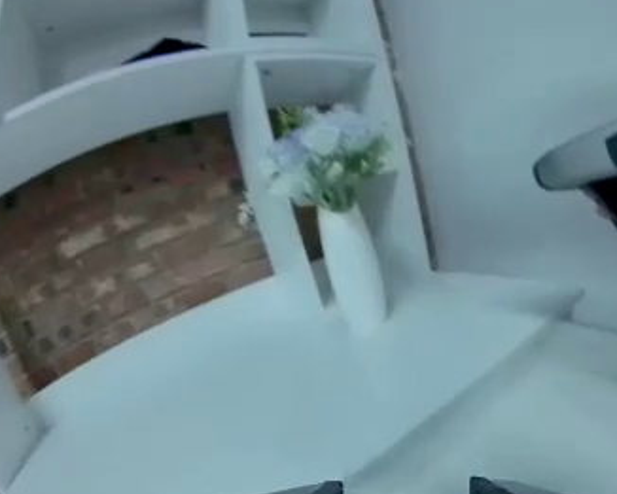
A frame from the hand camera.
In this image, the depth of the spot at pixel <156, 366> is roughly 0.608 metres.
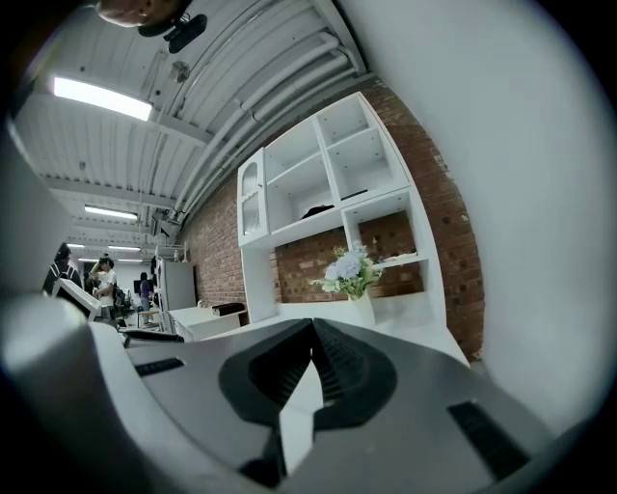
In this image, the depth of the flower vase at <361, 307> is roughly 0.360 metres.
